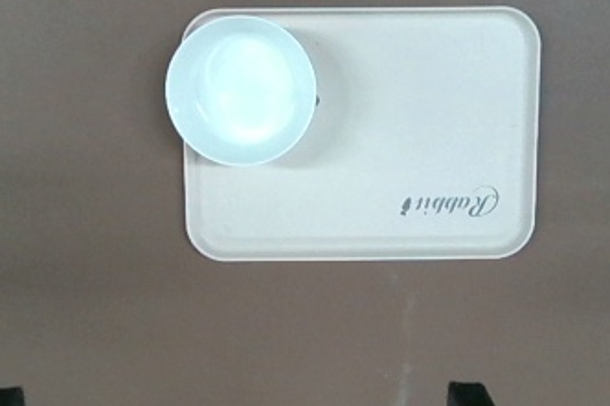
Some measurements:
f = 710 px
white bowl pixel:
[239, 87]
